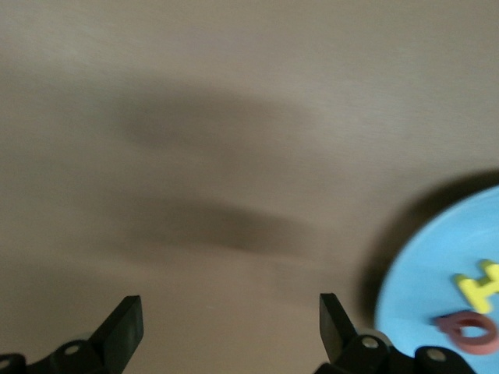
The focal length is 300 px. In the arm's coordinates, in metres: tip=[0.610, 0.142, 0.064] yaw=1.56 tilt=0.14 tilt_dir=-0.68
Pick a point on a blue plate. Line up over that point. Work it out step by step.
Blue plate: pixel (419, 292)
Going straight down, the gripper lands at: (243, 246)
Gap right in the image ≈ 0.131 m
Gap up in the image ≈ -0.031 m
Image right, in the arm's axes = (cos(yaw), sin(yaw)) = (cos(1.56), sin(1.56)) = (0.011, 1.000)
Image up, in the arm's axes = (-sin(yaw), cos(yaw)) = (-1.000, 0.011)
Move = gap right × image right + gap up × image up = 0.131 × (0.011, 1.000) + (-0.031) × (-1.000, 0.011) = (0.032, 0.131) m
New position = tip + move = (0.610, 0.142) + (0.032, 0.131) = (0.642, 0.273) m
Length of the move = √(0.032² + 0.131²) = 0.135 m
Lined up before the move (within 0.02 m)? 0.135 ≥ 0.02, so no
